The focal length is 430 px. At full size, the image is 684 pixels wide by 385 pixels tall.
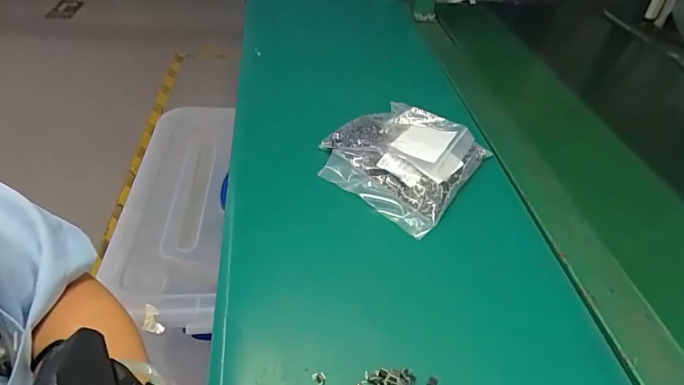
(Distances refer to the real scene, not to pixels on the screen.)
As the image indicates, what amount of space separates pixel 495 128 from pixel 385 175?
0.686m

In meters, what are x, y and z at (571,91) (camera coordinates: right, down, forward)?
(0.545, -0.240, 1.014)

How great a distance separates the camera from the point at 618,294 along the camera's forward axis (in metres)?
0.361

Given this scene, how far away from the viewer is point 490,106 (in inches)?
38.09

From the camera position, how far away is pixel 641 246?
43.4 centimetres

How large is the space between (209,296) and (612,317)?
57.7 centimetres

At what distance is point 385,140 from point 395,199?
69 millimetres

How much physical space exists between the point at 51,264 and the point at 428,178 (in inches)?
12.63

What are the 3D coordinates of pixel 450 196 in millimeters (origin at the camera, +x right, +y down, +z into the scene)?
(109, 4, 428)

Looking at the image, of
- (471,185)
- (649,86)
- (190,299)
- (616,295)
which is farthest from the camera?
(649,86)

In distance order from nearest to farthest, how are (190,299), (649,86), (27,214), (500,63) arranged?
(27,214) < (190,299) < (500,63) < (649,86)

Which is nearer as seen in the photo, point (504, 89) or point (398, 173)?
point (398, 173)

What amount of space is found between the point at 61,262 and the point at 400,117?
0.347m

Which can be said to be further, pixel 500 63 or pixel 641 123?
pixel 641 123

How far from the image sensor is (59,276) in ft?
0.958

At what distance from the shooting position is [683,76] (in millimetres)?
1002

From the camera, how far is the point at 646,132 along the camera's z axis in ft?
3.627

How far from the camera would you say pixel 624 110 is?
1.074 meters

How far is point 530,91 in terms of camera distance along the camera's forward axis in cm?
100.0

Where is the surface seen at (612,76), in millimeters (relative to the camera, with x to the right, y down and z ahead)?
(620, -266, 978)

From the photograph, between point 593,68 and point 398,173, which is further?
point 593,68

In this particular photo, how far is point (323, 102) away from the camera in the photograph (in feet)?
4.114

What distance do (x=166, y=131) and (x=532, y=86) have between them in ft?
2.985
